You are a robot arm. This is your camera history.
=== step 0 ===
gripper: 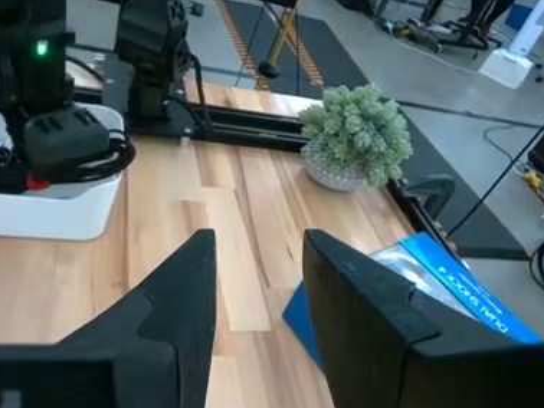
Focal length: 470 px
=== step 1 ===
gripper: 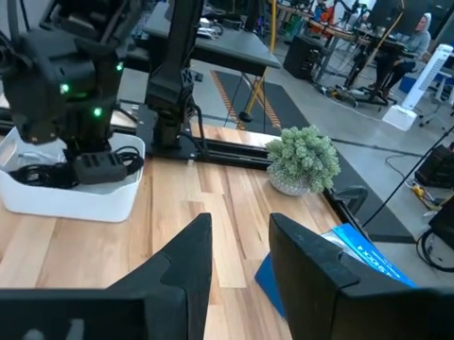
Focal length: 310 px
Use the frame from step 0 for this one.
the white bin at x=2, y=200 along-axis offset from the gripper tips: 28.6 cm.
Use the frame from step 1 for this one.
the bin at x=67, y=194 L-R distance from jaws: 21.5 cm to the left.
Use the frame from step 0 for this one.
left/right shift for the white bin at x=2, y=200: 21.1 cm to the left.
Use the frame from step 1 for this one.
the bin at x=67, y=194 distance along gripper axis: 28.4 cm.
